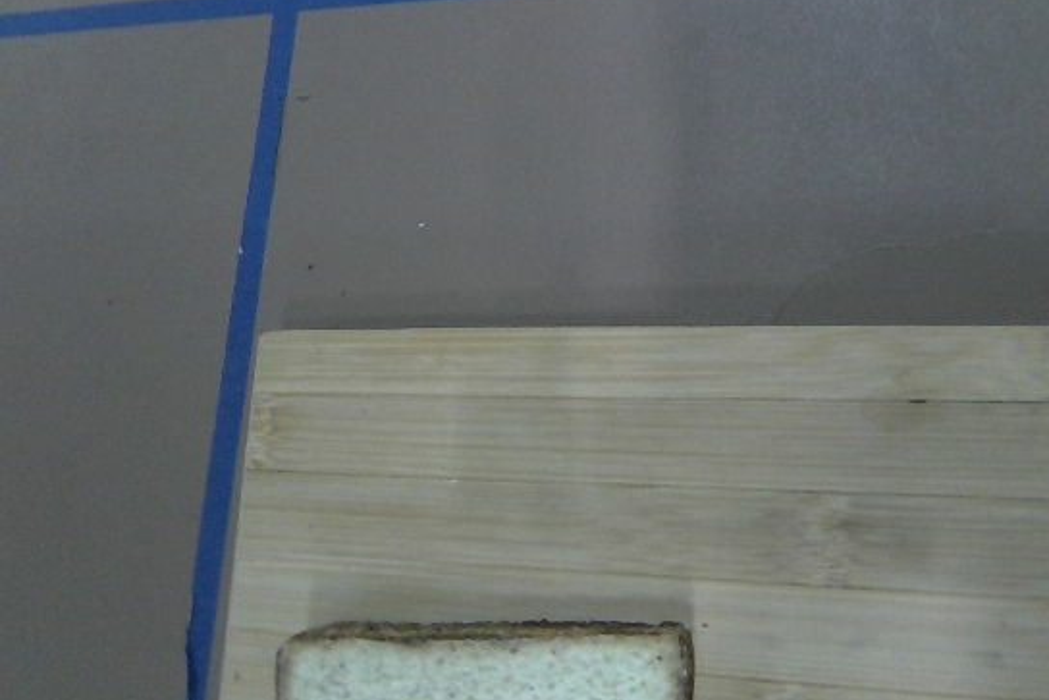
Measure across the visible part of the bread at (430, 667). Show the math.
Physical size ≈ 11.1 cm
Opposite edges: (278, 667), (691, 667)
Size in pixels = 691 − 278 = 413 px
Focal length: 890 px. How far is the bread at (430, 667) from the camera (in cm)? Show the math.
Distance = focal length × physical size ÷ size in pixels = 890 × 11.1 ÷ 413 = 23.9 cm
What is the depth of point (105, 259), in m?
0.319
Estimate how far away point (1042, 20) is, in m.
0.257
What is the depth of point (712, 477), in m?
0.234
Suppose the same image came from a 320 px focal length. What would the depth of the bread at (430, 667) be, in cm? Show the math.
Distance = focal length × physical size ÷ size in pixels = 320 × 11.1 ÷ 413 = 8.6 cm
